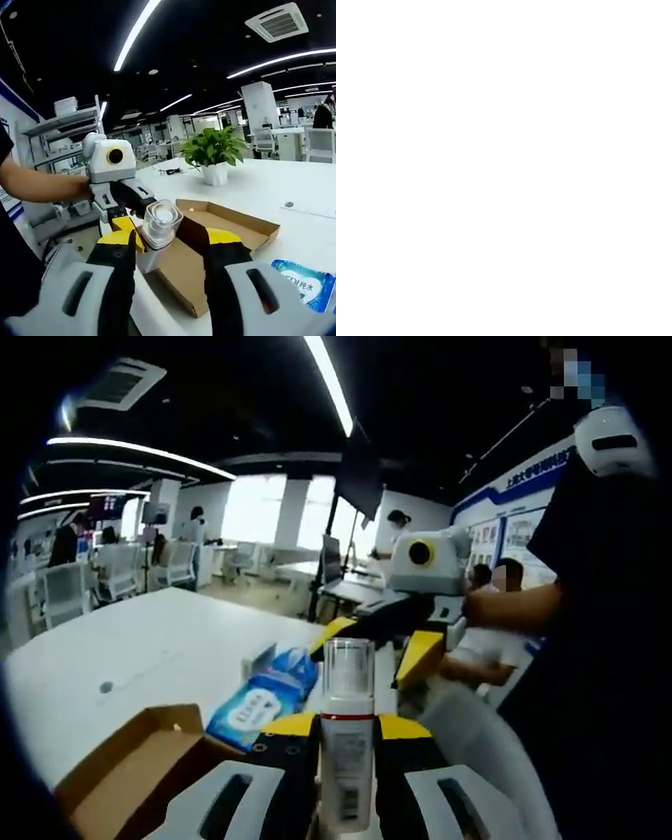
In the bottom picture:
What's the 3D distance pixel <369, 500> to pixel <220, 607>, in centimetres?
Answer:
Best guess: 90.8 centimetres.
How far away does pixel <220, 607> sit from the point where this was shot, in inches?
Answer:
Close to 32.1 inches.
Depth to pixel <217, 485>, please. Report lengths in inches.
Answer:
About 163.6 inches from the camera.
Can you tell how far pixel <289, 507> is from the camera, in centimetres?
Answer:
431.3 centimetres, roughly.
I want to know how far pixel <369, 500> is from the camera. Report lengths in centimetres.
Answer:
107.9 centimetres, roughly.
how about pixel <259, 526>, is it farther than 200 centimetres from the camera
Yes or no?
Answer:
yes
